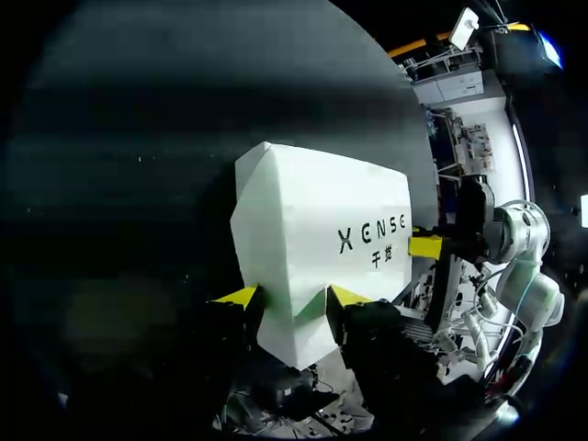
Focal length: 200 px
The distance between the lens and the surface at [393, 135] is 30.5 centimeters.
Of the surface at [329, 157] and the surface at [439, 113], the one nearer the lens is the surface at [329, 157].
The box @ [322, 239] sits 11.4 centimeters from the camera.
From the look of it, the surface at [231, 73] is 12.1 centimeters from the camera.
Looking at the surface at [356, 289] and the surface at [305, 324], the camera sits closer to the surface at [305, 324].
Measured from the camera, the surface at [449, 136] is 295.7 centimeters away.
